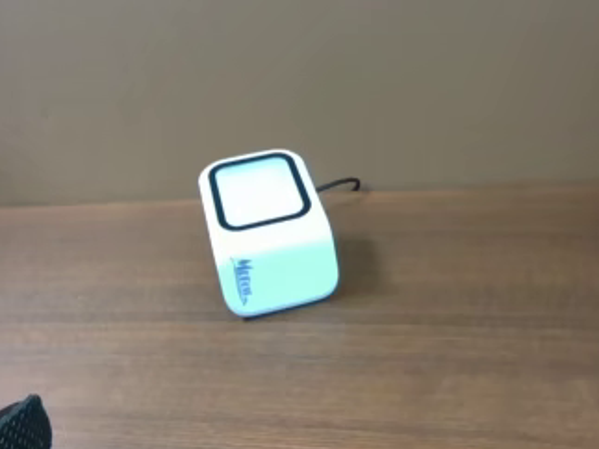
- Must the end effector translate rightward to align with the white scanner? Return JSON.
- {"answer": false}
- Tool tip moves 600 mm along its heading. Still short of the white scanner afterwards? Return JSON.
- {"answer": false}
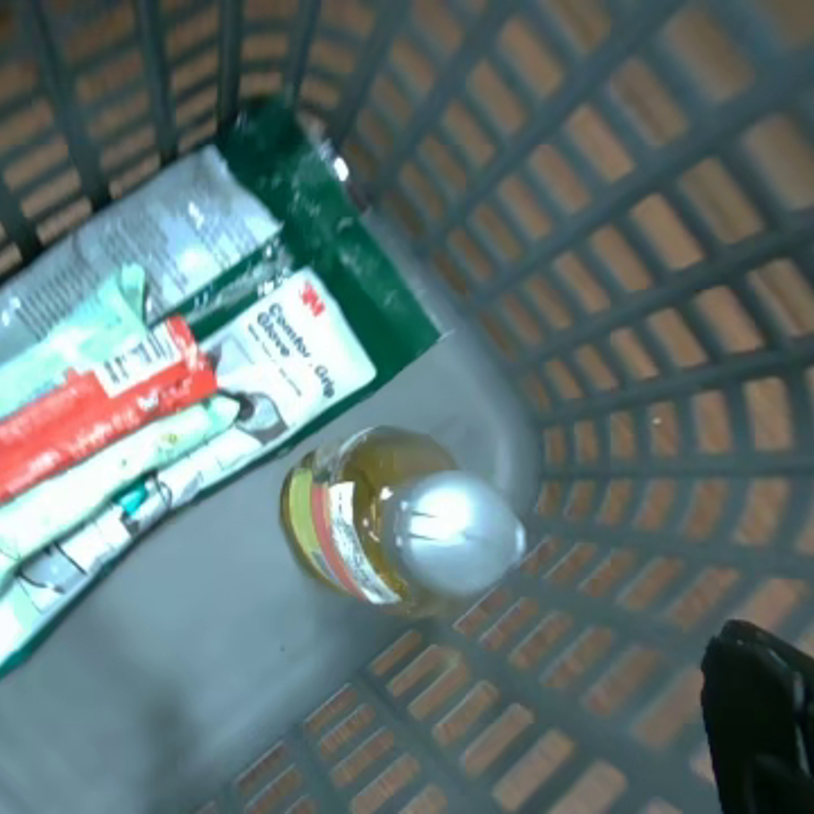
- Must the end effector translate rightward to align with the yellow bottle? Return JSON.
- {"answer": true}
- Tool tip moves 40 mm along its heading. Still short of the yellow bottle afterwards? Return JSON.
- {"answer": true}
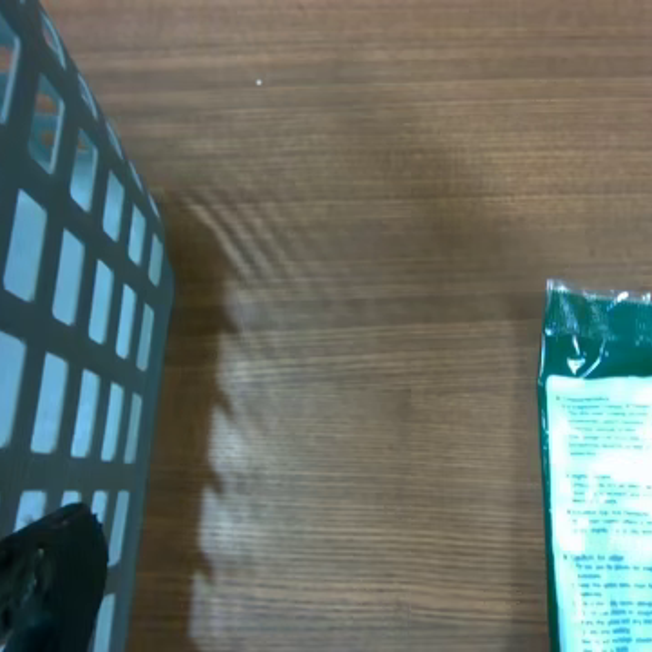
- Must the end effector translate rightward to align with the dark grid-walled basket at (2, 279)? Return JSON.
- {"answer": false}
- Tool tip moves 29 mm along its heading. Still short of the dark grid-walled basket afterwards? Return JSON.
- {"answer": true}
